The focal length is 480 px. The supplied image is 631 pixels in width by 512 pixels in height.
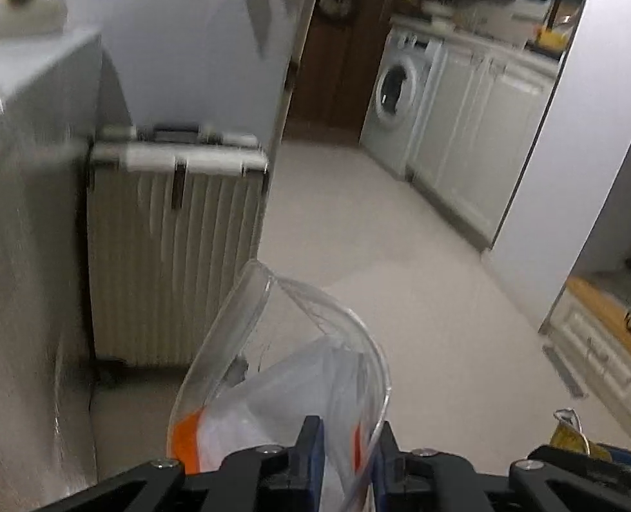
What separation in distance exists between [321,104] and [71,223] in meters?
2.67

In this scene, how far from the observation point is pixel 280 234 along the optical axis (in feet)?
6.04

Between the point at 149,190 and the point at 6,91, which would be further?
the point at 149,190

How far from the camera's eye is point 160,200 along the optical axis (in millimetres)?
840

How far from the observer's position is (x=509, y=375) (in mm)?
1366

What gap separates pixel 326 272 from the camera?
1.66 metres

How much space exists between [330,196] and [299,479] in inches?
87.16

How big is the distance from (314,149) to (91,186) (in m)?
2.23

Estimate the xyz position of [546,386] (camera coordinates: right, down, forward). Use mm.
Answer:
(728, 398, 1355)

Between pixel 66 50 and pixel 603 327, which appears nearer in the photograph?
pixel 66 50

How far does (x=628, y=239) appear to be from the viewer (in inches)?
57.81

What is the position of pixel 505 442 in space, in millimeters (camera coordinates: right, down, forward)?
(494, 476, 1114)

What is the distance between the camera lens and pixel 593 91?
1.40 m

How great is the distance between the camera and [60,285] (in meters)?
0.62

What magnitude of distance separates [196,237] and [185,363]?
1.074 feet

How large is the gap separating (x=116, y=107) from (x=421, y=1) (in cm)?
252.9

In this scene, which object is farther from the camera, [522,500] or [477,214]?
[477,214]

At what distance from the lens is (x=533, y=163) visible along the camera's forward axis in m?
1.71

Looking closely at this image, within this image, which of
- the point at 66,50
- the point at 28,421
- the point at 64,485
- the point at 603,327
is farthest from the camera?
the point at 603,327

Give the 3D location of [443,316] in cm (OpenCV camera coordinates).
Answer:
(43.3, 20.1, 158.1)

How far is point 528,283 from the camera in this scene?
1698 millimetres

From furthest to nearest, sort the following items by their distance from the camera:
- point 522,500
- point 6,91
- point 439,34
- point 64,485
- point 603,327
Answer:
point 439,34, point 603,327, point 64,485, point 6,91, point 522,500

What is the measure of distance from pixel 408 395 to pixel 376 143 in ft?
6.76
